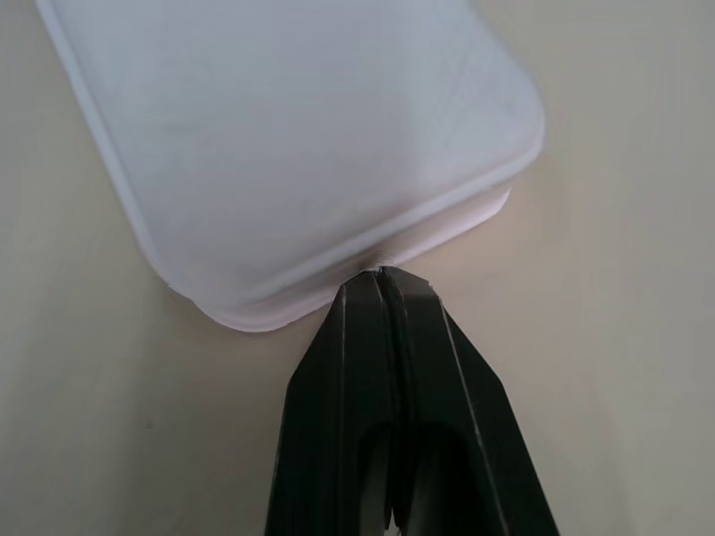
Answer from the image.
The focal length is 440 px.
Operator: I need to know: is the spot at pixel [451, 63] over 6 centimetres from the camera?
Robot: Yes.
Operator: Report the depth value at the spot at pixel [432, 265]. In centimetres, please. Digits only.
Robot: 9.8
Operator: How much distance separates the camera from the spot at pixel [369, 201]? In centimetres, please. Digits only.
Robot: 8.5
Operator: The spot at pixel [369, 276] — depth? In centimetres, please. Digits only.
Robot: 7.4
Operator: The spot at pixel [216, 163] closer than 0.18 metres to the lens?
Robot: Yes.
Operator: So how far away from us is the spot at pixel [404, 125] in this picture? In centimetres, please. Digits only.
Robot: 9.1
